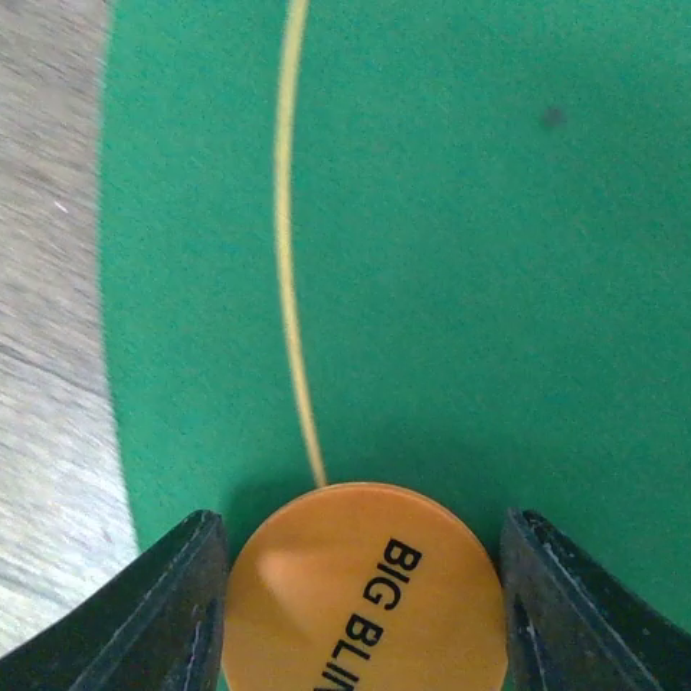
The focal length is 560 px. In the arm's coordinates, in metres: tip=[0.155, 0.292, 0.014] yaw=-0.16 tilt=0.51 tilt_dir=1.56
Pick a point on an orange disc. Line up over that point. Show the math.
Orange disc: pixel (364, 589)
Spot straight below the gripper: (366, 548)
Gap right in the picture ≈ 0.000 m
Gap up in the picture ≈ -0.006 m
Picture right, in the arm's axes = (cos(yaw), sin(yaw)) = (cos(-0.16), sin(-0.16)) = (0.987, -0.159)
Picture up, in the arm's axes = (-sin(yaw), cos(yaw)) = (0.159, 0.987)
Move = gap right · picture right + gap up · picture up = 0.000 · (0.987, -0.159) + (-0.006) · (0.159, 0.987) = (-0.001, -0.006) m
Goal = tip + move = (0.155, 0.292) + (-0.001, -0.006) = (0.154, 0.286) m
Length of the move = √((-0.001)² + (-0.006)²) = 0.006 m
Lined up before the move (within 0.02 m)? 0.006 < 0.02, so yes
